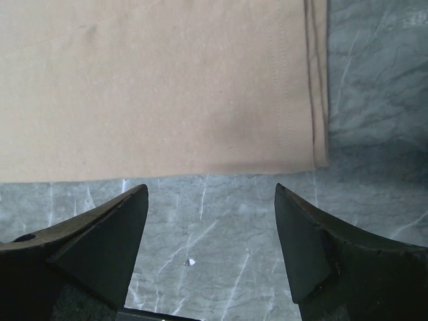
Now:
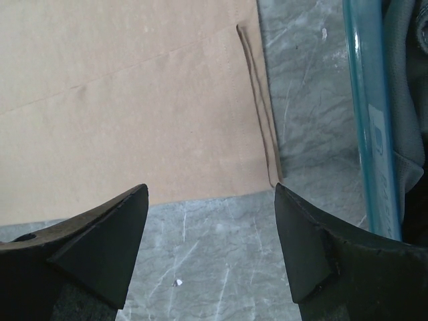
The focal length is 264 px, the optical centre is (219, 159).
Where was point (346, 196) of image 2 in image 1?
[406, 186]
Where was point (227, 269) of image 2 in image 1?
[247, 254]
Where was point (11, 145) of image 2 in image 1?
[12, 94]
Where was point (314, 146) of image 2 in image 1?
[376, 120]
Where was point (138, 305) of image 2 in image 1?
[145, 280]
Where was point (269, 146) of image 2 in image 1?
[317, 117]
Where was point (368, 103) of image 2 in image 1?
out of view
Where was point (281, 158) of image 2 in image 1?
[329, 133]
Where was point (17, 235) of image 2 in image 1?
[21, 194]
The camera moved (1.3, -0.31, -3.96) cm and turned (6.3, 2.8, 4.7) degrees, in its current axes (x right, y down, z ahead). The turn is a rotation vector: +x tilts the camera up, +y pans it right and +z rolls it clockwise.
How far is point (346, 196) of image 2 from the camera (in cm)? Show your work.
Match in image 1: (406, 186)
Lens distortion: small
Corrected for the turn = (406, 186) rotated by (-6.3, -2.8, -4.7) degrees = (392, 200)
Parallax in x = 392 − 346 = 46 px
Pixels from centre = 392 − 219 = 173 px
Depth = (focal length × move right − pixels from centre × move ahead) ÷ parallax = (264 × 1.3 − 173 × (-3.96)) ÷ 46 = (343.2 − (-685.08)) ÷ 46 = 1028.28 ÷ 46 = 22.4 cm
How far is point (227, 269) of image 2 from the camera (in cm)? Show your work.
Match in image 1: (247, 254)
Lens distortion: small
Corrected for the turn = (247, 254) rotated by (-6.3, -2.8, -4.7) degrees = (244, 285)
Parallax in x = 244 − 227 = 17 px
Pixels from centre = 244 − 219 = 25 px
Depth = (focal length × move right − pixels from centre × move ahead) ÷ parallax = (264 × 1.3 − 25 × (-3.96)) ÷ 17 = (343.2 − (-99)) ÷ 17 = 442.2 ÷ 17 = 26.0 cm
